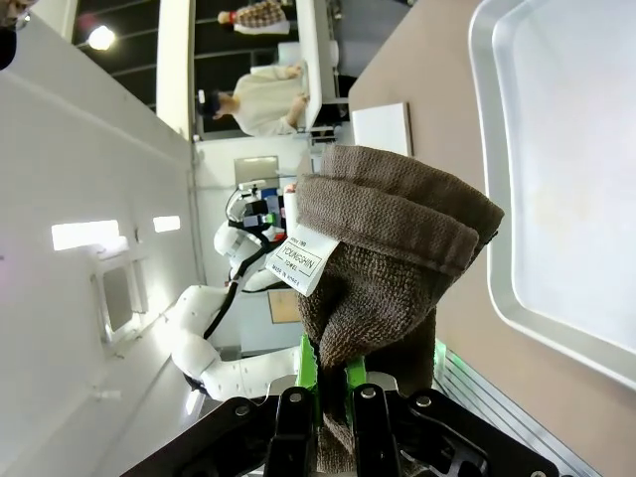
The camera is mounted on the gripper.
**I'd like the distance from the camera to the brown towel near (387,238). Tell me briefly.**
Somewhere near 0.11 metres.

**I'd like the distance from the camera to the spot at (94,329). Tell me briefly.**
Somewhere near 2.36 metres.

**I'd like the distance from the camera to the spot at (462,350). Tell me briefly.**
Somewhere near 0.52 metres.

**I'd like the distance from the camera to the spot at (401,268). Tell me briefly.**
Somewhere near 0.11 metres.

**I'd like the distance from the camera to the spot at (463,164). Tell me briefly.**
Somewhere near 0.47 metres.

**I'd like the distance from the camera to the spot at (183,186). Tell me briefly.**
Somewhere near 5.32 metres.

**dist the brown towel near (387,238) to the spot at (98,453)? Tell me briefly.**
Roughly 2.83 metres in a straight line.

